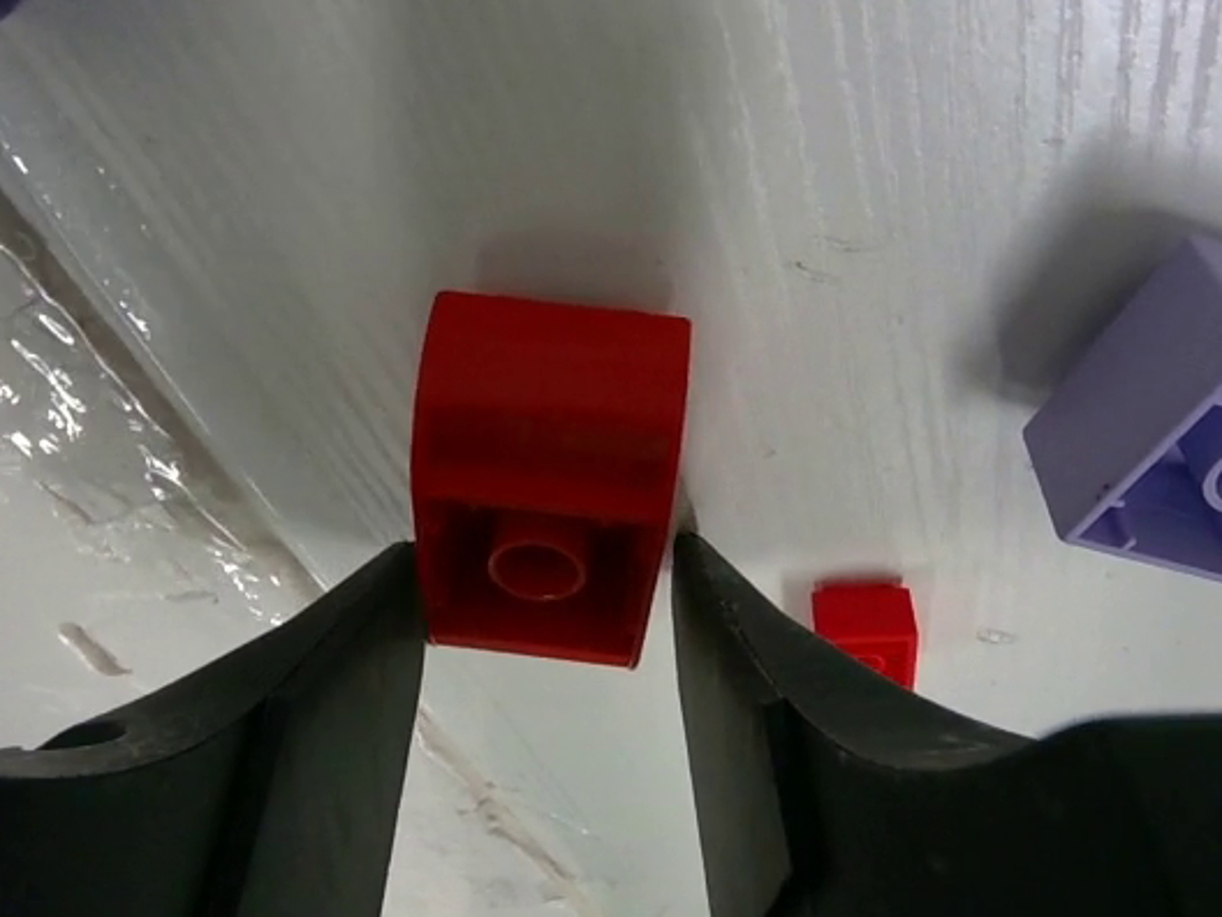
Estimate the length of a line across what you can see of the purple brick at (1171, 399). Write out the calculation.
Physical size ~ 3.5 cm
Edges: (1171, 260), (1171, 568)
Size in the image = 568 - 260 = 308 px
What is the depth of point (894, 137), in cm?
9.7
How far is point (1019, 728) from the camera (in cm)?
17.9
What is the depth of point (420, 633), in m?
0.141
